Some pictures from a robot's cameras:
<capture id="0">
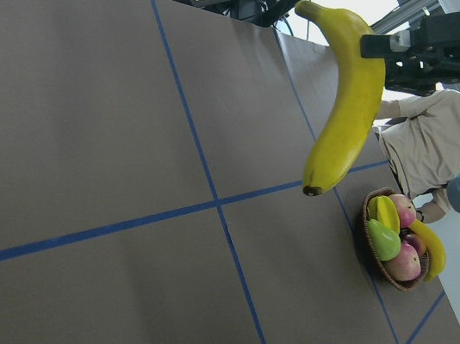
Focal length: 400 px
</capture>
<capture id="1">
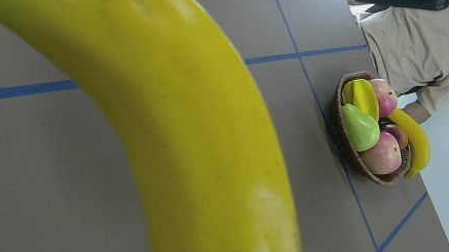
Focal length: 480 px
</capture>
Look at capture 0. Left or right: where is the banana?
right
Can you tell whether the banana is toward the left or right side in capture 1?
left
